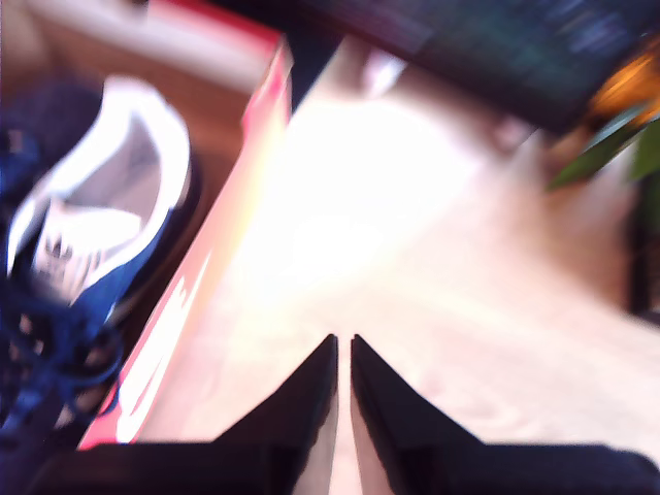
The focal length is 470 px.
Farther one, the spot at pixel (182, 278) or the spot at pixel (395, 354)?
My answer is the spot at pixel (395, 354).
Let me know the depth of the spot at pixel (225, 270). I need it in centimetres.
Depth: 34.2 cm.
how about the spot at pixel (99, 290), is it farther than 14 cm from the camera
Yes.
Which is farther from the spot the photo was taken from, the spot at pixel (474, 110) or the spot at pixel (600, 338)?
The spot at pixel (474, 110) is farther.
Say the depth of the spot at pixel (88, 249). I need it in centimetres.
Around 24.7 cm.
